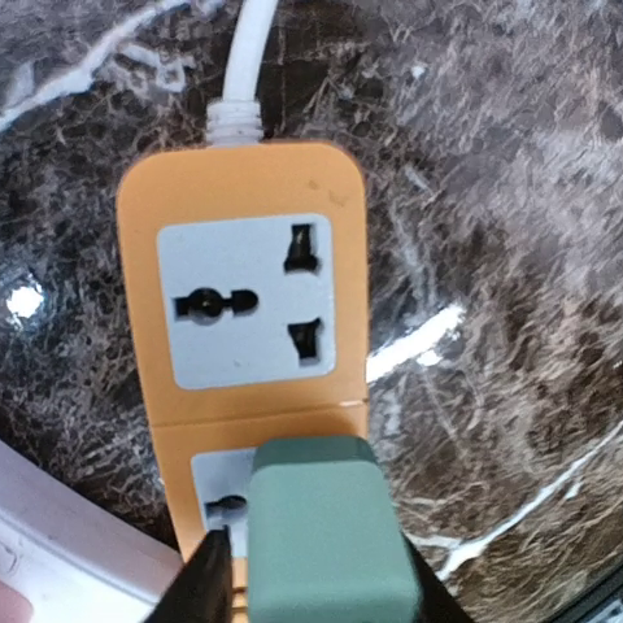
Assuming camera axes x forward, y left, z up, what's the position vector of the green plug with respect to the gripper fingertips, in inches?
-0.9, 0.0, 0.7

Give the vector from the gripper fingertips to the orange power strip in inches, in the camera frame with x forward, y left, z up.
-0.5, 0.5, 3.1

